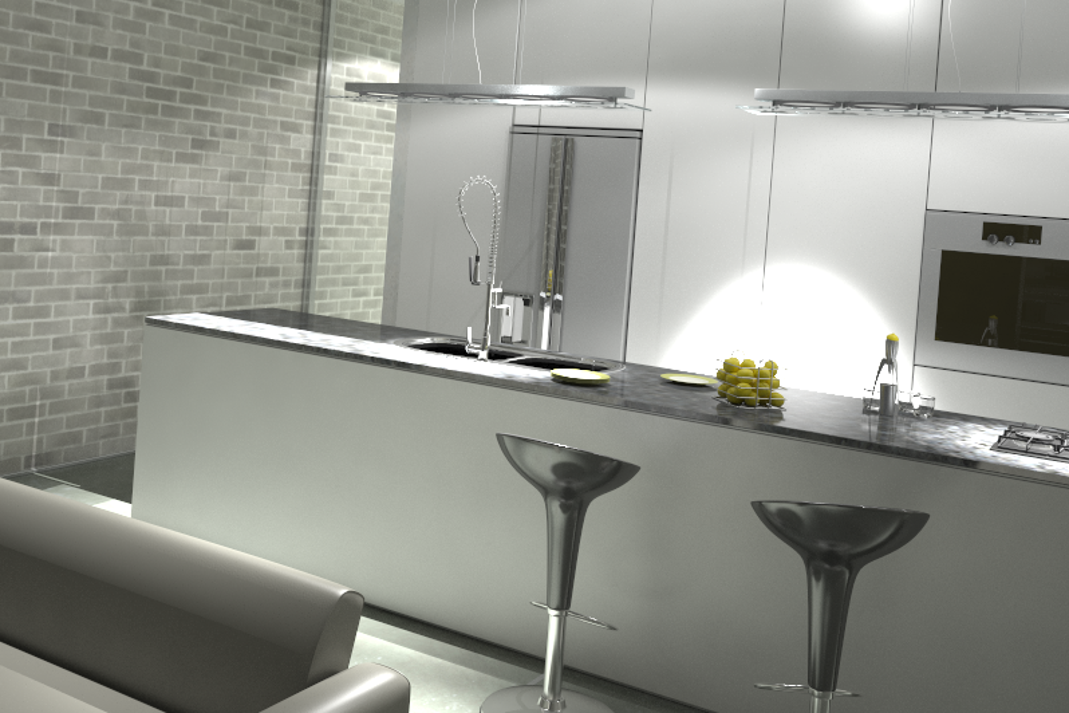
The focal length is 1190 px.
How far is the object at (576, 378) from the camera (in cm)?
438.4
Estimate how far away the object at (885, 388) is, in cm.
416.4
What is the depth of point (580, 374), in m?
4.375
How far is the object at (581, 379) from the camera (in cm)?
438.4
